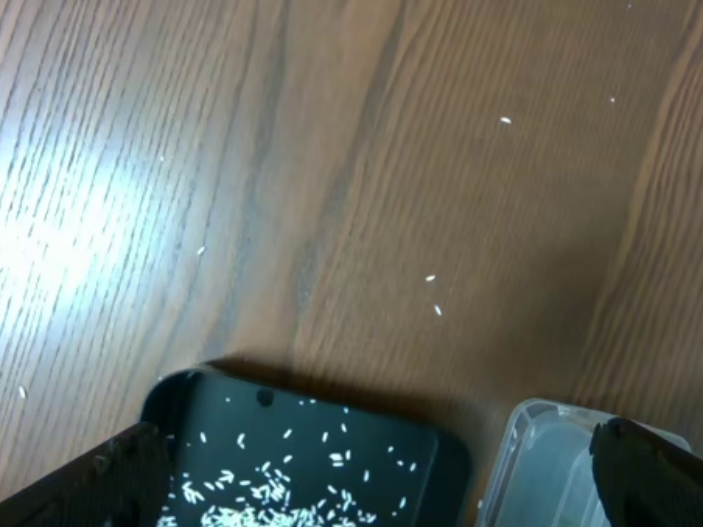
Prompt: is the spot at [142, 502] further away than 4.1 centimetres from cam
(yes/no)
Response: Yes

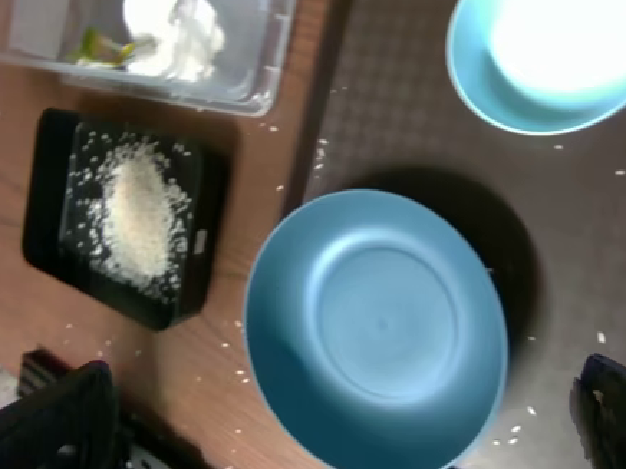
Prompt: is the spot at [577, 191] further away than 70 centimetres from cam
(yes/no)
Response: No

